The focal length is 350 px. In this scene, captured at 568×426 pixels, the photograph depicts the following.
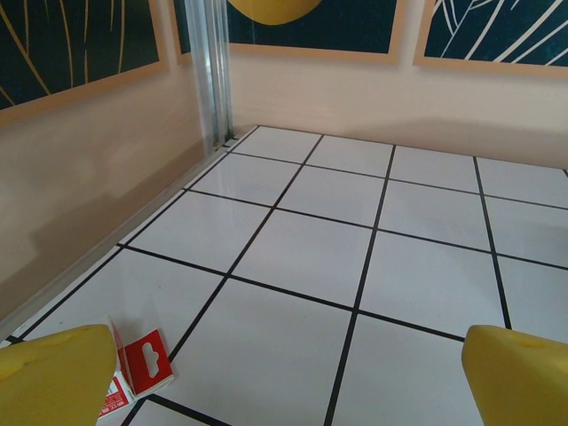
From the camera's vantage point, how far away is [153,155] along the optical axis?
1.424 ft

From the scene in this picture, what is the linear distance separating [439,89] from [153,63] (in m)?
0.344

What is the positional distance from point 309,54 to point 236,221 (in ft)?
0.865

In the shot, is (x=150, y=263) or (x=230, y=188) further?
(x=230, y=188)

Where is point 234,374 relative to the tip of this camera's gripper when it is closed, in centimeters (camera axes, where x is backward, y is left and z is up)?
(-11.2, 2.9, -5.9)

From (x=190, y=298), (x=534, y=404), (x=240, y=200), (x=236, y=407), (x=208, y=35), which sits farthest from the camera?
(x=208, y=35)

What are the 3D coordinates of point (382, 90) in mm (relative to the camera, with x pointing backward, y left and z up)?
(-451, -130, 160)

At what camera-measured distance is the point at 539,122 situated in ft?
1.344

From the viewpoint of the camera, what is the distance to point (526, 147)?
16.87 inches

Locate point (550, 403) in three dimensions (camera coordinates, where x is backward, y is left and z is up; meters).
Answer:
(-0.065, -0.050, -0.035)

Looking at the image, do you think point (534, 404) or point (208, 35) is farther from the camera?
point (208, 35)

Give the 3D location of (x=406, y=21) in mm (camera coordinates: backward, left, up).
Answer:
(-402, -144, 224)

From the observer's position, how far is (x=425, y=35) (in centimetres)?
40.3

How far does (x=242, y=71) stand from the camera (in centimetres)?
50.1

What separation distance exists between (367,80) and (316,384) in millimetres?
380

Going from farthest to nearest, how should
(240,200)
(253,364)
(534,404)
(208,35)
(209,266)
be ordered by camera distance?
1. (208,35)
2. (240,200)
3. (209,266)
4. (253,364)
5. (534,404)

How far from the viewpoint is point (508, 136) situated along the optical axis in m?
0.429

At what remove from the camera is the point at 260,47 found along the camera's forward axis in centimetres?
47.5

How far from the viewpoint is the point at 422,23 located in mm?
399

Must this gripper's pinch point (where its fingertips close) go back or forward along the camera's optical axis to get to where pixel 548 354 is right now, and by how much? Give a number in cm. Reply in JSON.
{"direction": "back", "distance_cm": 2.1}

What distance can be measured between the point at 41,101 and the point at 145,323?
0.208 meters

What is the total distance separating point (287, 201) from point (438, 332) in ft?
0.607

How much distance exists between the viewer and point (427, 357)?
0.704ft

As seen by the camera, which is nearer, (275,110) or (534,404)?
(534,404)

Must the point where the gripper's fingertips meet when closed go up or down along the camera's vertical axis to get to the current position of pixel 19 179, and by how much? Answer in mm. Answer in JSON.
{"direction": "up", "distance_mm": 63}

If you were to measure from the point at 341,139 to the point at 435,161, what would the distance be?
0.128 meters

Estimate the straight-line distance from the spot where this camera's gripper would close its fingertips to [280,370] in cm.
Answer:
12.8
